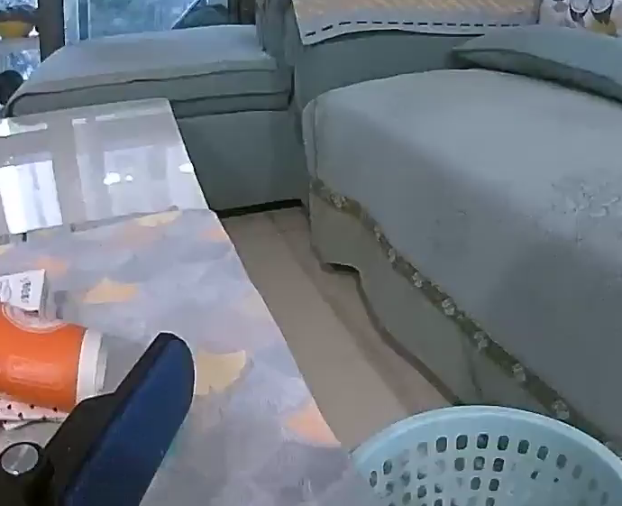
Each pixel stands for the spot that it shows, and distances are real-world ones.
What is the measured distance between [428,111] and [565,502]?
24.12 inches

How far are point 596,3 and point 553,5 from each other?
6.17 inches

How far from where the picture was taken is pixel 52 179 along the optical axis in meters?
0.71

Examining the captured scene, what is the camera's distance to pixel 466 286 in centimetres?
69.5

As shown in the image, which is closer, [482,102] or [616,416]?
[616,416]

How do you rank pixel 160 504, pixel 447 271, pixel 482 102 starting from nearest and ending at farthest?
pixel 160 504
pixel 447 271
pixel 482 102

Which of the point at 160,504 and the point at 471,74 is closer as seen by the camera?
the point at 160,504

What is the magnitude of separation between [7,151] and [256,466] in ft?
2.60

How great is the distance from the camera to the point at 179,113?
126.8 centimetres

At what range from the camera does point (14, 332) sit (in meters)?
0.29

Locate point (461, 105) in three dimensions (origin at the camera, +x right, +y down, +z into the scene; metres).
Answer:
(0.241, -0.239, 0.861)

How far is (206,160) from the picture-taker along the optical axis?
1.34 meters

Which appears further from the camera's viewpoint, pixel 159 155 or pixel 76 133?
pixel 76 133

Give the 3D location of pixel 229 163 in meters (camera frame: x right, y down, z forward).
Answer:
(-0.205, -0.215, 1.361)

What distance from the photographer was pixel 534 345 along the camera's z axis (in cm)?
58.0

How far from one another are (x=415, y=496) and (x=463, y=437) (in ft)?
0.27

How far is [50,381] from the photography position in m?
0.29

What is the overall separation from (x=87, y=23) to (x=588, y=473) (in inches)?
108.85

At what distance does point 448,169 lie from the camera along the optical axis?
69.4 centimetres

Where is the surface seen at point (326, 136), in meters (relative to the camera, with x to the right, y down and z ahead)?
(0.029, -0.228, 1.085)

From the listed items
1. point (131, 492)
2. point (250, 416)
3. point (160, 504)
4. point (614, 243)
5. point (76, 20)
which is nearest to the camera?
point (131, 492)

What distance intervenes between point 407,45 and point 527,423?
90.7 cm

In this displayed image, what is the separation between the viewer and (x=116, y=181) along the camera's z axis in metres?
0.69
